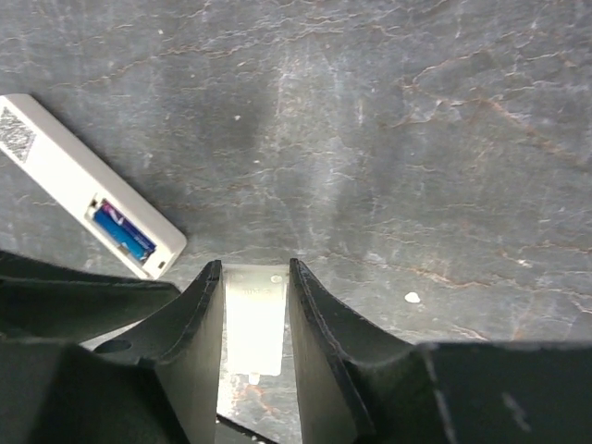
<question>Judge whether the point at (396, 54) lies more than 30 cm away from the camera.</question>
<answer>no</answer>
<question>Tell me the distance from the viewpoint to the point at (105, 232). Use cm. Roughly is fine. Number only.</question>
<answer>24</answer>
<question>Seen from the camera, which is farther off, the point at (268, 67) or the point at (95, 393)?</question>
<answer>point at (268, 67)</answer>
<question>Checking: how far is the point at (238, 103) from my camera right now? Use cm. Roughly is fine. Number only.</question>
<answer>21</answer>
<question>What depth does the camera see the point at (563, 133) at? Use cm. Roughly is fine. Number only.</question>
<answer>18</answer>
